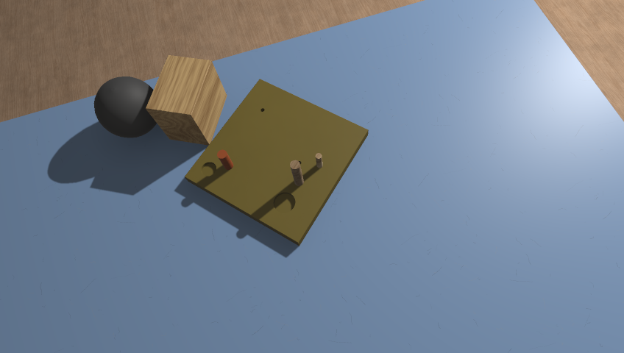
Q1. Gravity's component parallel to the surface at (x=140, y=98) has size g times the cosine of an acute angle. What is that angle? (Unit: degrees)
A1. Approx. 41 degrees

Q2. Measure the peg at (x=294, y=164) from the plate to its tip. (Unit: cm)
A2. Approx. 4cm

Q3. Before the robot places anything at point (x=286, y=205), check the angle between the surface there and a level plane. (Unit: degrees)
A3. Approx. 0 degrees

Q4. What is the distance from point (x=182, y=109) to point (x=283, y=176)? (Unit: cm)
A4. Approx. 12cm

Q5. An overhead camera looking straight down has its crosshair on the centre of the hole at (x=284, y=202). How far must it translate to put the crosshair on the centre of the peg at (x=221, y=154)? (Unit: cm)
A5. Approx. 7cm

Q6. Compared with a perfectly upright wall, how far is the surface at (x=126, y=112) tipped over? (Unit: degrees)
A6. Approx. 41 degrees

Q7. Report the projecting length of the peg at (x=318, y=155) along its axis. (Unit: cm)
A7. Approx. 2cm

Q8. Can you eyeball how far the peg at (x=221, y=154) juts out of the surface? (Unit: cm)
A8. Approx. 3cm

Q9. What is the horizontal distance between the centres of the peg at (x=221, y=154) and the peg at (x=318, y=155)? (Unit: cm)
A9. Approx. 10cm

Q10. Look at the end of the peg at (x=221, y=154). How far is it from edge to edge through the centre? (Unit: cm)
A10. Approx. 1cm

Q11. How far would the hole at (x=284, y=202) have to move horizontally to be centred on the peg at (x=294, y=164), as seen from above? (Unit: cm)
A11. Approx. 3cm

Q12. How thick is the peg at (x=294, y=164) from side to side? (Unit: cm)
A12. Approx. 1cm

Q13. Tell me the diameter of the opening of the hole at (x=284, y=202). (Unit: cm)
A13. Approx. 2cm

